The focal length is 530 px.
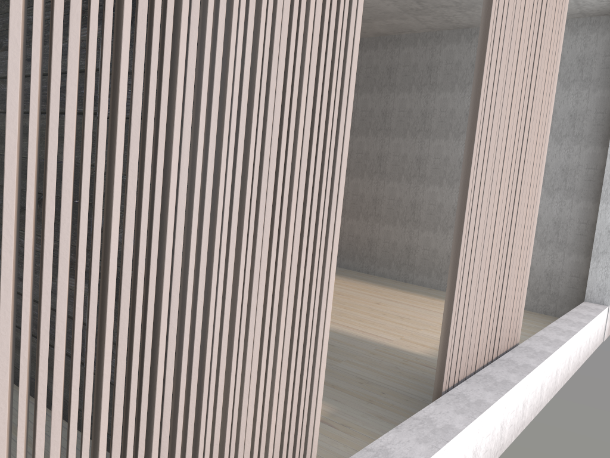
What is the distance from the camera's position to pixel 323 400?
269cm

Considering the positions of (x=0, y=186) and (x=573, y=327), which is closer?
(x=0, y=186)

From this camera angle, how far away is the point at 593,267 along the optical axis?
14.8 feet

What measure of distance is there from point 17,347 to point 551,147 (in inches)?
183

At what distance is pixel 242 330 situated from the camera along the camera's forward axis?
124cm

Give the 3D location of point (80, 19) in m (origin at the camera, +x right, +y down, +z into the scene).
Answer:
(-0.35, -0.33, 0.83)

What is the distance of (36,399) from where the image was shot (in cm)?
88

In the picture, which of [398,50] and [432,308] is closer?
[432,308]

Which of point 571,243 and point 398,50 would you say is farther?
point 398,50

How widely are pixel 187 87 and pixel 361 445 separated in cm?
181

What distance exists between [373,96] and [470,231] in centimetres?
420

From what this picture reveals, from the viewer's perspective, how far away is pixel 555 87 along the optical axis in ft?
9.84

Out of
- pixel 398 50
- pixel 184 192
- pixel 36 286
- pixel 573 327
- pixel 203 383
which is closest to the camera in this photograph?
pixel 184 192

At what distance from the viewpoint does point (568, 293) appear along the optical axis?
4945 mm

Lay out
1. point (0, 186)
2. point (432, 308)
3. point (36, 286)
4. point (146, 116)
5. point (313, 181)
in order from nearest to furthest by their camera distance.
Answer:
point (146, 116), point (313, 181), point (36, 286), point (0, 186), point (432, 308)

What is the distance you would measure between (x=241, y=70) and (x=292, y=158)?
0.26m

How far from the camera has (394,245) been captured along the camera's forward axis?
6.07m

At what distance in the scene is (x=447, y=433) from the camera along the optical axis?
74.9 inches

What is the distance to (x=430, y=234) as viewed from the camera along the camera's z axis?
579 cm

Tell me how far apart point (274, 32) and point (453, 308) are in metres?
1.51

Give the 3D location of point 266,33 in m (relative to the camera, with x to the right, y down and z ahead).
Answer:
(-0.08, -0.43, 1.16)

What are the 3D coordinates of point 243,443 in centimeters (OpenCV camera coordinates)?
(-15, 53, 129)

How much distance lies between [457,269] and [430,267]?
3.62 m
